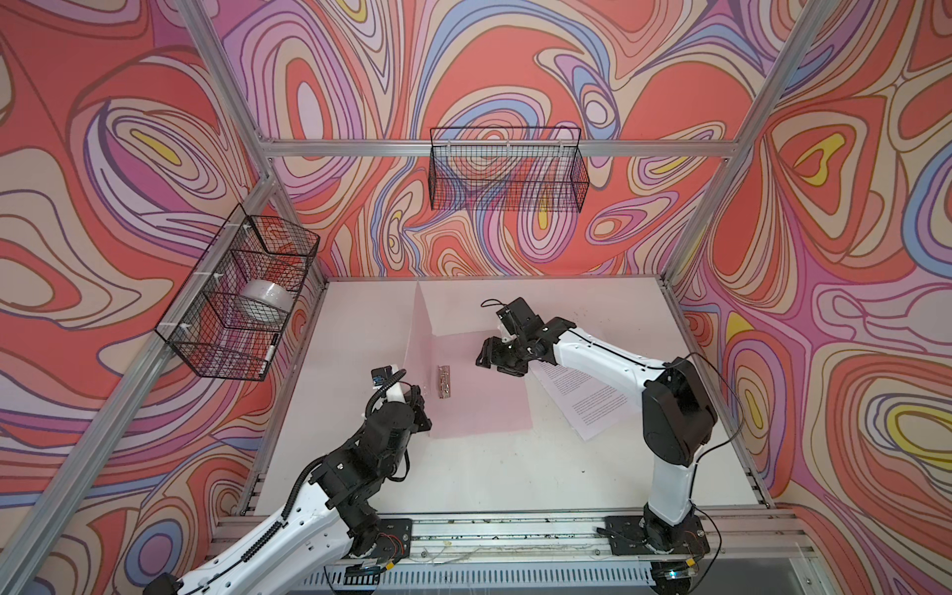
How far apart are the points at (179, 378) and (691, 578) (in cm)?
105.2
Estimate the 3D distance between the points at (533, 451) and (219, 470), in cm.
69.0
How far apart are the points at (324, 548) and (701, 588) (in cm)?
69.5
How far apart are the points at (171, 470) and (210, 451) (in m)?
0.097
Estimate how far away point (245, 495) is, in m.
0.844
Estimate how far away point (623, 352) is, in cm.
57.1
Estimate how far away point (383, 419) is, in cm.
55.6
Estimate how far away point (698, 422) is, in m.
0.513
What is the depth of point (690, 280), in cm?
117.0
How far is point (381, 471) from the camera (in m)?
0.566
